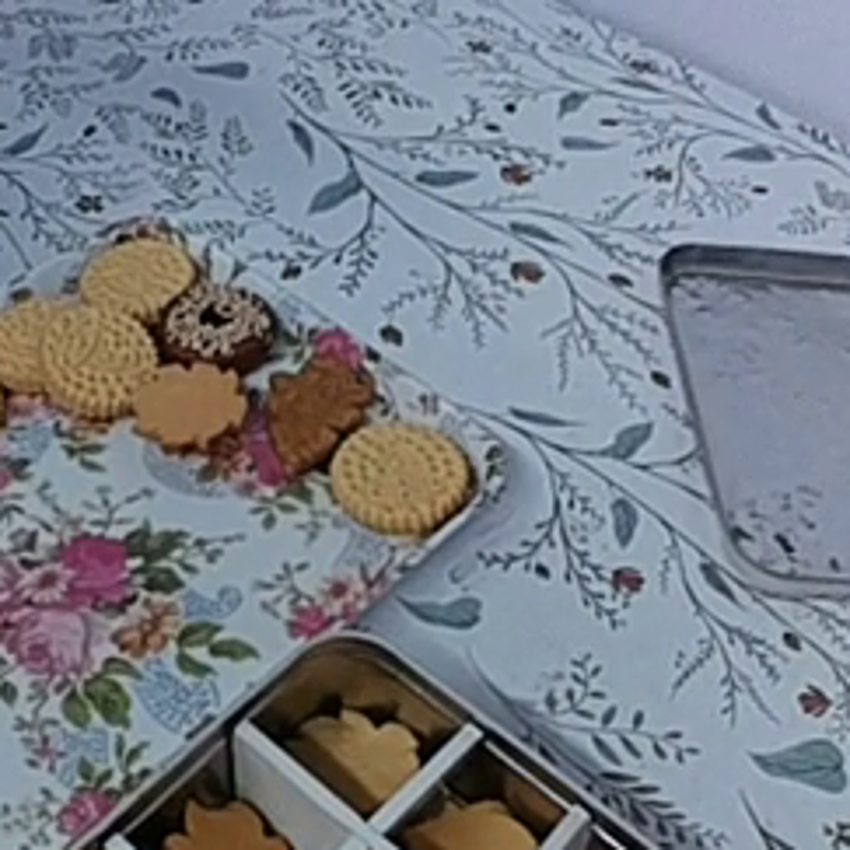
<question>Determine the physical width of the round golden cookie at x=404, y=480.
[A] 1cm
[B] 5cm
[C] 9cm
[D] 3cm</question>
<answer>[B]</answer>
